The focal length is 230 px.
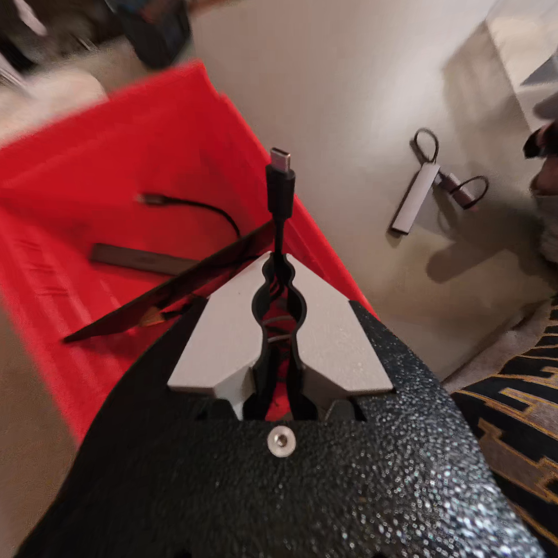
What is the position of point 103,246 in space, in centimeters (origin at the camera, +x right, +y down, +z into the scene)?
(-19.2, -3.6, 25.6)

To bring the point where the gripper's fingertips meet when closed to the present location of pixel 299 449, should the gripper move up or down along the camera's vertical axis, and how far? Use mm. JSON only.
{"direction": "down", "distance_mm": 51}

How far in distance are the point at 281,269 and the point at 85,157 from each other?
21.7 cm

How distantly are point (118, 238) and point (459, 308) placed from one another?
0.420 meters

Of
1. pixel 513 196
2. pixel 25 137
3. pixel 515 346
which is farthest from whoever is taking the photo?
pixel 513 196

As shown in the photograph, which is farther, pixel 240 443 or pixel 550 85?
pixel 550 85

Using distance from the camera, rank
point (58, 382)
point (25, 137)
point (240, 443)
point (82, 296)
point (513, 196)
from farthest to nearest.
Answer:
point (513, 196) > point (82, 296) > point (25, 137) > point (58, 382) > point (240, 443)

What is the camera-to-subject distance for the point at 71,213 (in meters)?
0.242

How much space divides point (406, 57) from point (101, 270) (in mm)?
509

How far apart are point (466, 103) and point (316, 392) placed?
48.1 centimetres

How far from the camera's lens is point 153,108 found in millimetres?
206

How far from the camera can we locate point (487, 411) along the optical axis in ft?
0.731

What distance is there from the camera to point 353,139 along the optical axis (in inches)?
12.56

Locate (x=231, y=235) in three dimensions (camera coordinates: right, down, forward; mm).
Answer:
(-57, -53, 282)

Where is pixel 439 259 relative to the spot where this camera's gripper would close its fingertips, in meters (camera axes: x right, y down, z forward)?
(0.208, -0.011, 0.151)

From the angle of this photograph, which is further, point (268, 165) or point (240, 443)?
point (268, 165)

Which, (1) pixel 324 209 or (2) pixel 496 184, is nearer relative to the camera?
(1) pixel 324 209

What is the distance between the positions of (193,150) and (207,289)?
0.526 ft

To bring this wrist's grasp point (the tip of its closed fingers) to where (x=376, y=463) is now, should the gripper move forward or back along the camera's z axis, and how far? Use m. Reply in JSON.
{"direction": "back", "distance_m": 0.106}

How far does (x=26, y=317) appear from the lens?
15.7cm

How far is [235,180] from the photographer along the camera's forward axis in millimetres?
271

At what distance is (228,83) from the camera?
313 millimetres

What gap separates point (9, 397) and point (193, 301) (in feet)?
0.659

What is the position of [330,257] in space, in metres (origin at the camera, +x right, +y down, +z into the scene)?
(0.041, -0.017, 0.185)

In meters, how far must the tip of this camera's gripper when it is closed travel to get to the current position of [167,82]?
0.179

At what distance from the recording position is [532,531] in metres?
0.167

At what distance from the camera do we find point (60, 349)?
16.5cm
